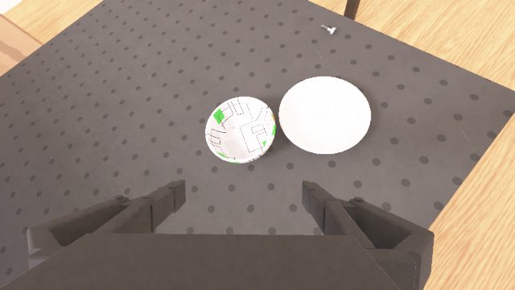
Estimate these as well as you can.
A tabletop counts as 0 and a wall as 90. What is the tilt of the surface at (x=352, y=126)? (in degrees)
34 deg.
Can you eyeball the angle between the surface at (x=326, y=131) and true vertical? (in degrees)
90 deg.
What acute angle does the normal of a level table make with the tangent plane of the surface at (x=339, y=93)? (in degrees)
51 deg.
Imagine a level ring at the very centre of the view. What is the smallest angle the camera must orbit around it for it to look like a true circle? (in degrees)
23 deg.
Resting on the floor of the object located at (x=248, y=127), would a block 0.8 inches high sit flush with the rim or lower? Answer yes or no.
Yes.
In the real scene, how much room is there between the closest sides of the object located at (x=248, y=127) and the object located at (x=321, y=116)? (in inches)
0.4 inches.
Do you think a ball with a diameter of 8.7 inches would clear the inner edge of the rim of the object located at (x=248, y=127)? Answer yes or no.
No.
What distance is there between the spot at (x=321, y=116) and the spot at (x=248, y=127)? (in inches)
5.2 inches.
